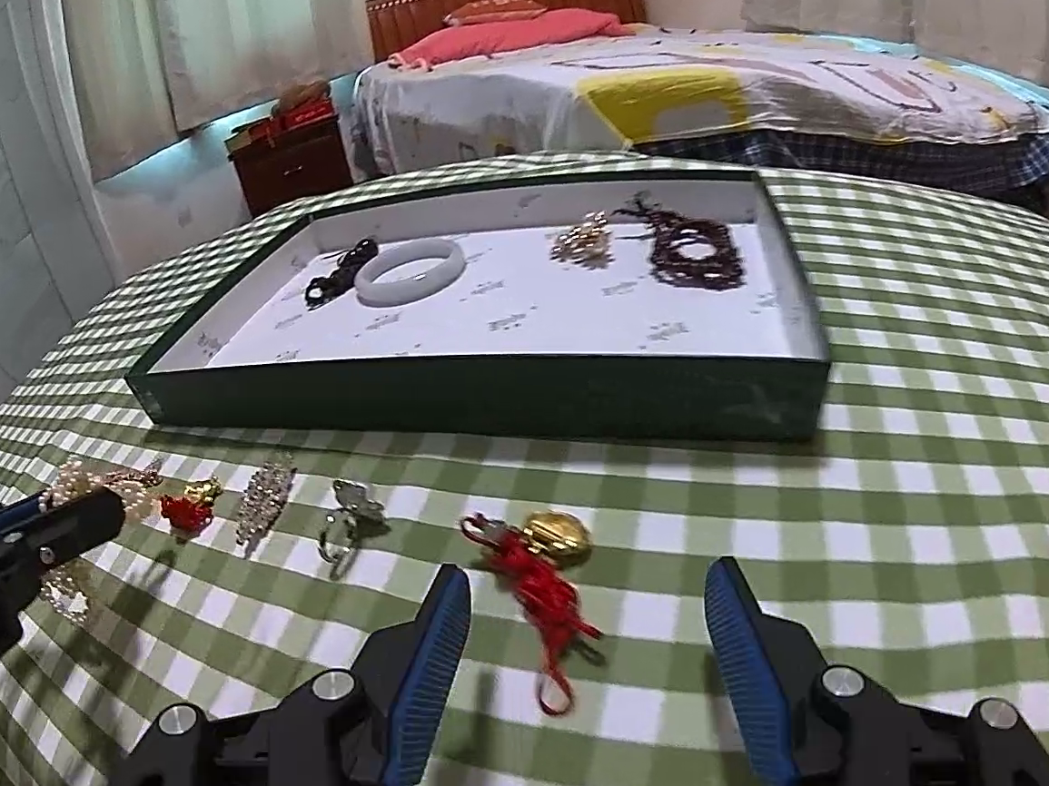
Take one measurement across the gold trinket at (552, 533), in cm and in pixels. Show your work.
Real size ≈ 2.1 cm
Edge pixels: (526, 519), (589, 553)
Size in the image = sqrt((589 - 526)^2 + (553 - 519)^2) = 72 px
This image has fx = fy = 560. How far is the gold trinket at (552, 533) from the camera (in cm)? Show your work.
Distance = focal length * real size / size in the image = 560 * 2.1 / 72 = 16.3 cm
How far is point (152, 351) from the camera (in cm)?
23.9
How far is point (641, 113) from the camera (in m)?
0.545
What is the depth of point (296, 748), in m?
0.060
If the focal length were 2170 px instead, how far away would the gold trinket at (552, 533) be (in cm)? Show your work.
Distance = focal length * real size / size in the image = 2170 * 2.1 / 72 = 63.3 cm
